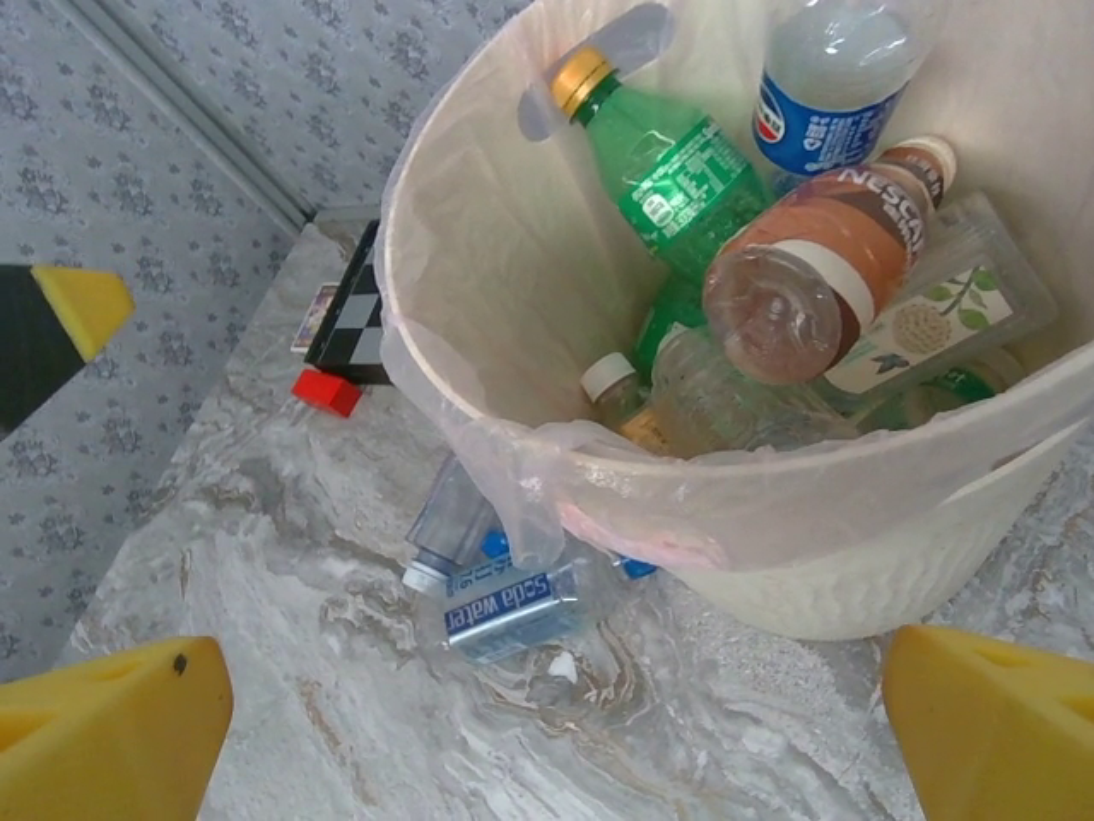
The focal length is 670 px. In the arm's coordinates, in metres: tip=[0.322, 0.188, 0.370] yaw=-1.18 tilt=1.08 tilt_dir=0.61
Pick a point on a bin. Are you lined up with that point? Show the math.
Bin: pixel (515, 274)
Going straight down, the gripper lands at: (810, 804)
Gap right in the image ≈ -0.067 m
Gap up in the image ≈ 0.218 m
Image right, in the arm's axes = (cos(yaw), sin(yaw)) = (cos(-1.18), sin(-1.18)) = (0.381, -0.925)
Image up, in the arm's axes = (-sin(yaw), cos(yaw)) = (0.925, 0.381)
Move = gap right × image right + gap up × image up = -0.067 × (0.381, -0.925) + 0.218 × (0.925, 0.381) = (0.176, 0.145) m
Target = tip + move = (0.322, 0.188) + (0.176, 0.145) = (0.498, 0.333) m
Length of the move = √(0.176² + 0.145²) = 0.228 m
Lined up (within 0.02 m)? 0.228 ≥ 0.02, so no
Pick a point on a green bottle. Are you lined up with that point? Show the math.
Green bottle: pixel (686, 189)
Going straight down, the gripper lands at: (810, 804)
Gap right in the image ≈ 0.022 m (as if seen from straight overhead; perspective puts the point's pixel left of the landing spot)
Gap up in the image ≈ 0.221 m
Image right, in the arm's axes = (cos(yaw), sin(yaw)) = (cos(-1.18), sin(-1.18)) = (0.381, -0.925)
Image up, in the arm's axes = (-sin(yaw), cos(yaw)) = (0.925, 0.381)
Move = gap right × image right + gap up × image up = 0.022 × (0.381, -0.925) + 0.221 × (0.925, 0.381) = (0.213, 0.064) m
Target = tip + move = (0.322, 0.188) + (0.213, 0.064) = (0.535, 0.252) m
Length of the move = √(0.213² + 0.064²) = 0.222 m
Lined up (within 0.02 m)? 0.222 ≥ 0.02, so no
